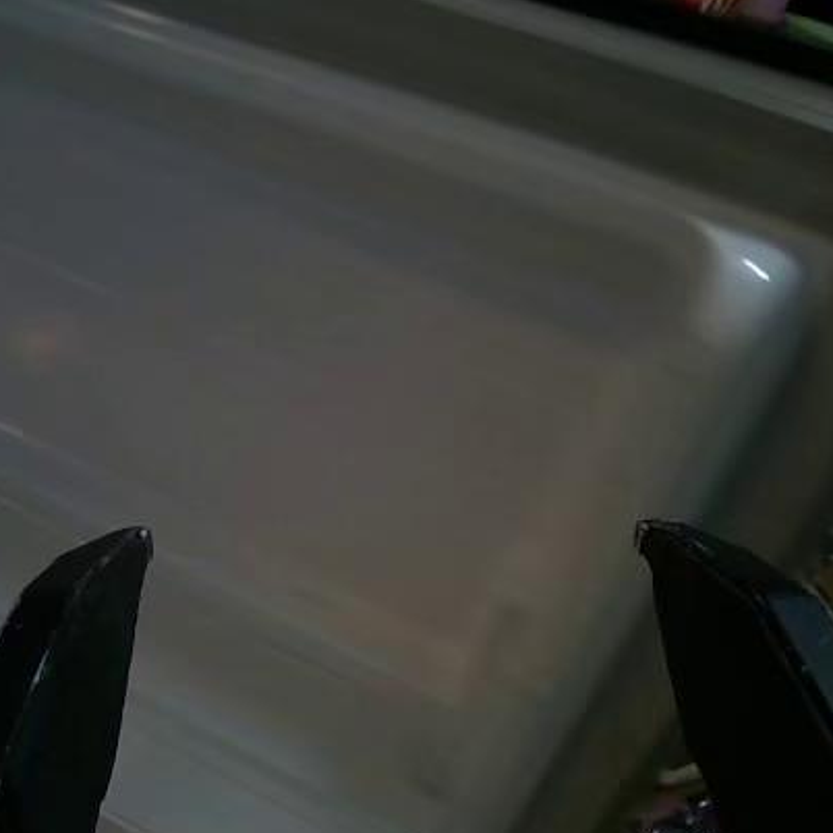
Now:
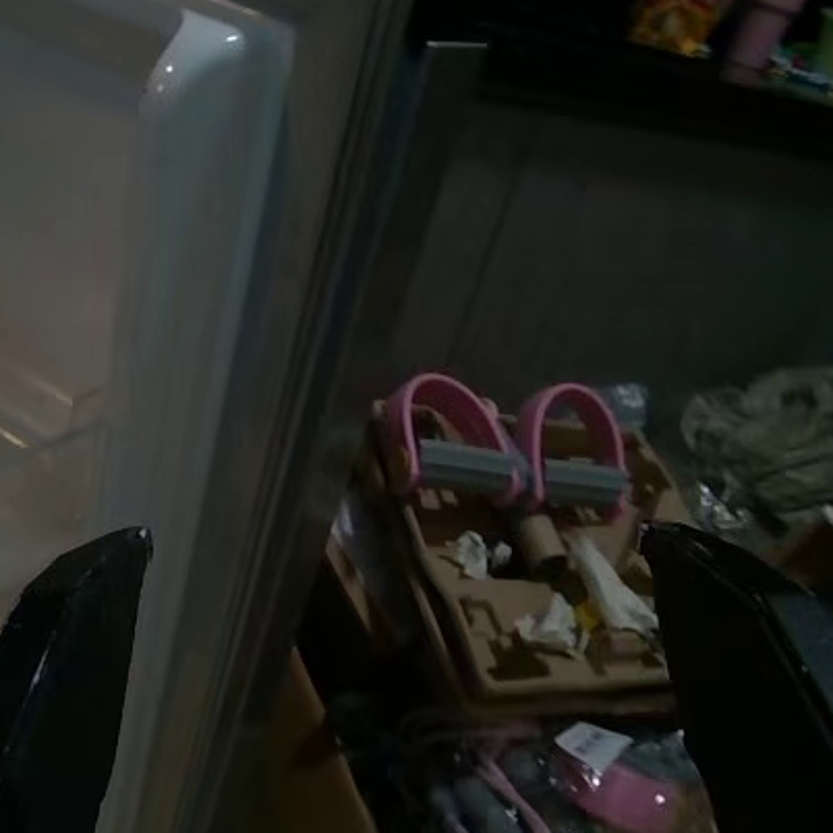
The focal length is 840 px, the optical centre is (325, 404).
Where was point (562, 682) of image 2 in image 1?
hidden
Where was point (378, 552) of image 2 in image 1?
hidden
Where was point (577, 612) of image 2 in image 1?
hidden
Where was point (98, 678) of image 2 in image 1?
on the gripper
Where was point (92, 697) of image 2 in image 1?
on the gripper
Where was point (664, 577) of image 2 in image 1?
on the gripper
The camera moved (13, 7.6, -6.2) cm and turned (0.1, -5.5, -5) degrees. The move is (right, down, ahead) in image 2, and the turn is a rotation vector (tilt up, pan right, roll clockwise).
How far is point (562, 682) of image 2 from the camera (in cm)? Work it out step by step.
In image 1: hidden, so can't triangulate
Estimated depth ~ 63.4 cm
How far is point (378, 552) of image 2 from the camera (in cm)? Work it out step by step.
In image 1: hidden, so can't triangulate
Estimated depth ~ 76.0 cm
